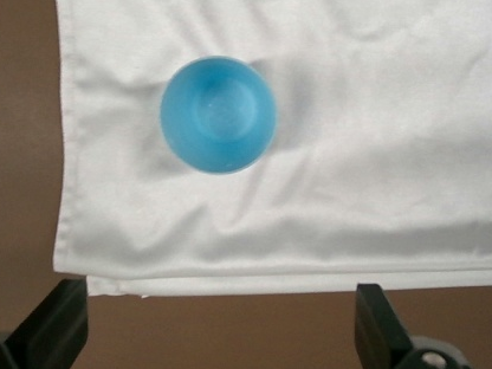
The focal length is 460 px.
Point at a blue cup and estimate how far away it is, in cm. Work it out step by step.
Pixel: (217, 107)
Opposite edges: (160, 115), (276, 115)
Apparent span = 276 - 160 = 116 px
Physical span ≈ 8.0 cm
Depth = focal length · physical span / apparent span = 460 · 8.0 / 116 = 31.7 cm
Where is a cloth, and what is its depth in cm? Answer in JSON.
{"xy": [425, 4], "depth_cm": 37.0}
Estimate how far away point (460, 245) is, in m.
0.38
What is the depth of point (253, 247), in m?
0.38
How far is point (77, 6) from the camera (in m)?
0.37
